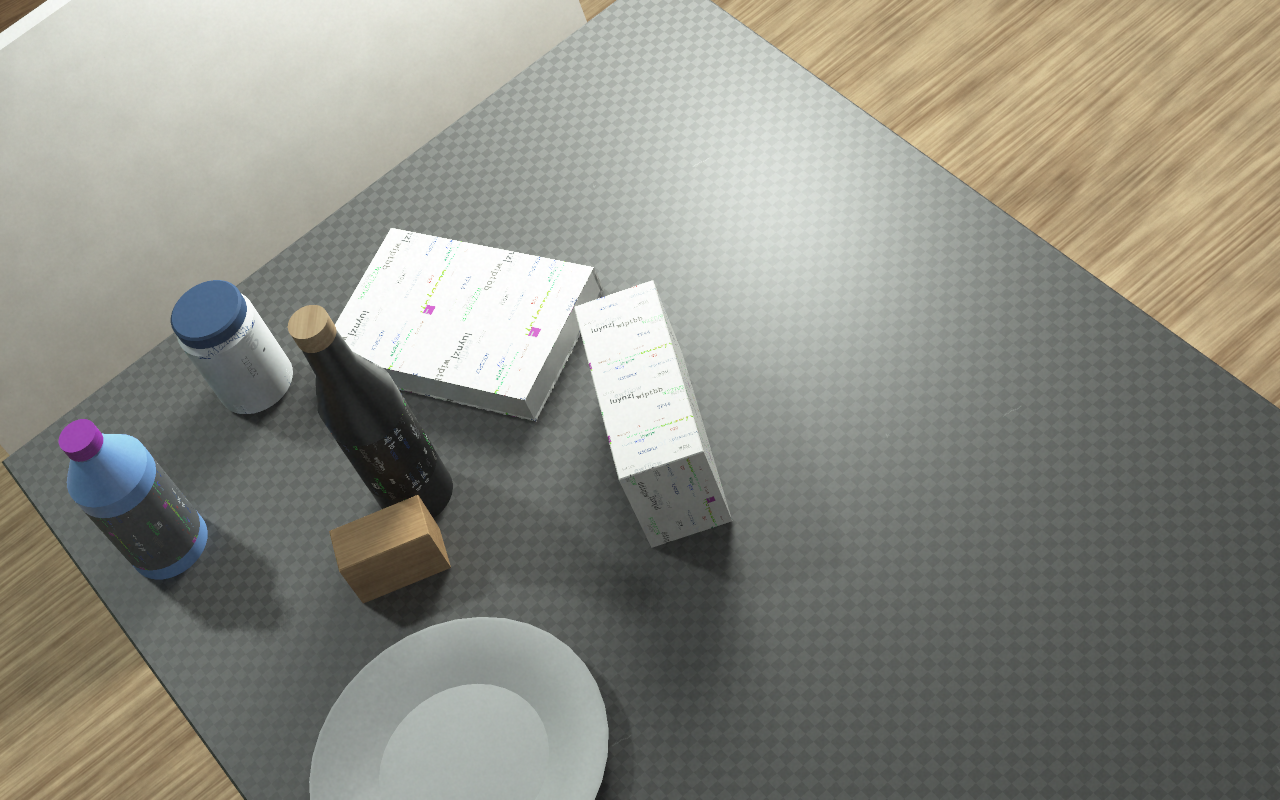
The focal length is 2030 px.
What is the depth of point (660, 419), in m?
1.476
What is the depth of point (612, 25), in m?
1.866
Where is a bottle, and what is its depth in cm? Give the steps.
Location: (370, 417)
Endpoints: (333, 435), (399, 391)
Size in pixels = sqrt((399 - 333)^2 + (435 - 391)^2) = 79 px
True size ≈ 5.8 cm
Depth = focal length * true size / size in pixels = 2030 * 5.8 / 79 = 149.0 cm
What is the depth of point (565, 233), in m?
1.735
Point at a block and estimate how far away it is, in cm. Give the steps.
Location: (389, 549)
Endpoints: (339, 569), (439, 529)
Size in pixels = sqrt((439 - 339)^2 + (569 - 529)^2) = 108 px
True size ≈ 8.1 cm
Depth = focal length * true size / size in pixels = 2030 * 8.1 / 108 = 152.2 cm
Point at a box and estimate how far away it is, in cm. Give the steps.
Location: (651, 415)
Endpoints: (614, 294), (686, 535)
Size in pixels = sqrt((686 - 614)^2 + (535 - 294)^2) = 252 px
True size ≈ 19.2 cm
Depth = focal length * true size / size in pixels = 2030 * 19.2 / 252 = 154.7 cm
